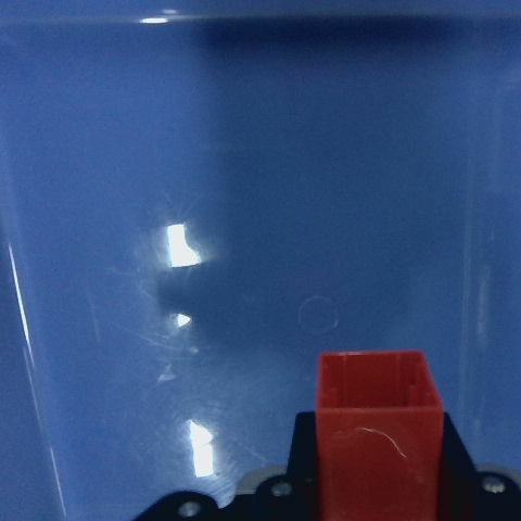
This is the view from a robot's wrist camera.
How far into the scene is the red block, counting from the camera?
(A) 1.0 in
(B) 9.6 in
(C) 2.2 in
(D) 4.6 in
D

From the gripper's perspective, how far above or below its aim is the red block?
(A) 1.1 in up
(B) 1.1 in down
A

